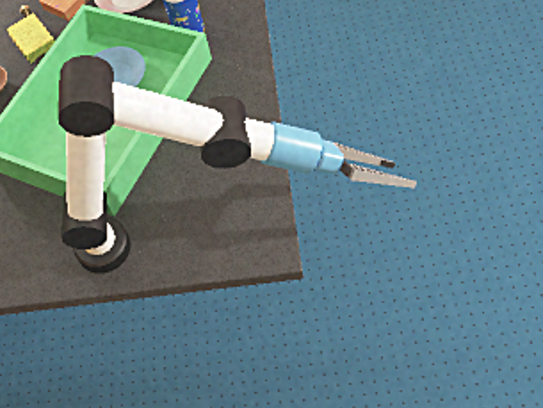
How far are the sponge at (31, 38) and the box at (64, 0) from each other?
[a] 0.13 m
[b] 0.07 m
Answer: a
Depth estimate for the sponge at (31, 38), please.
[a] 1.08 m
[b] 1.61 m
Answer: b
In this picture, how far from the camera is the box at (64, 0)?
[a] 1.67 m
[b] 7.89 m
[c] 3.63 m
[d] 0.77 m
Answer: a
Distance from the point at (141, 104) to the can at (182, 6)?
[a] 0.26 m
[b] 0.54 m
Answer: b
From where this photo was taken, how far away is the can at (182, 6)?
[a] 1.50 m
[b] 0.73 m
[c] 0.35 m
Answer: a
